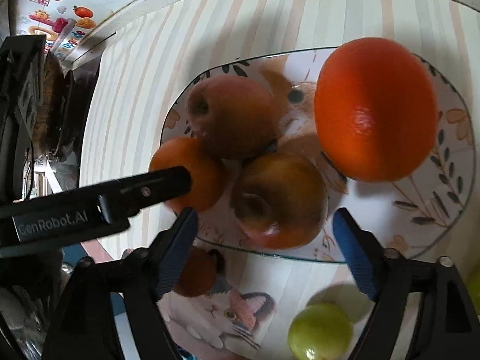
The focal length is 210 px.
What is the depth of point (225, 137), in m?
0.130
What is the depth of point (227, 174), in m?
0.173
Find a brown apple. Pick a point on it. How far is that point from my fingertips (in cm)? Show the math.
Where the fingertips would meet: at (266, 212), depth ≈ 12.9 cm
Brown apple: at (280, 199), depth ≈ 11.1 cm
Forward = object depth − fingertip depth = 11.1 − 12.9 = -1.8 cm
Right of the fingertips ≈ 0.7 cm
Down from the fingertips ≈ -1.2 cm
Straight-line distance = √(forward² + right² + down²) = √((-1.8)² + 0.7² + (-1.2)²) = 2.3 cm
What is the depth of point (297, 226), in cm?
11.2
